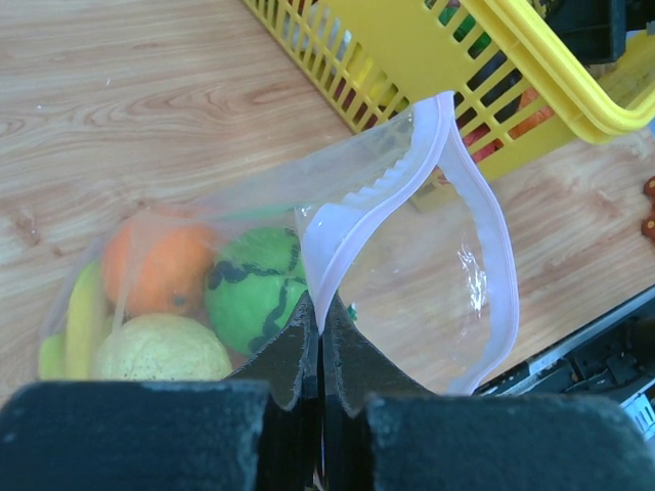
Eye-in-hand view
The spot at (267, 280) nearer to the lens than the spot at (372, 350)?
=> no
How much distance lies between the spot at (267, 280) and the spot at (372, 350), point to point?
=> 15.2 centimeters
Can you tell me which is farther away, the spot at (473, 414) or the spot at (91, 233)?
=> the spot at (91, 233)
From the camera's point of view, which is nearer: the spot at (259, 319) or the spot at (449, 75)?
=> the spot at (259, 319)
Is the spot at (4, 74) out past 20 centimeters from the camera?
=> yes
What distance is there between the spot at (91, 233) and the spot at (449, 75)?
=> 31.6 centimeters
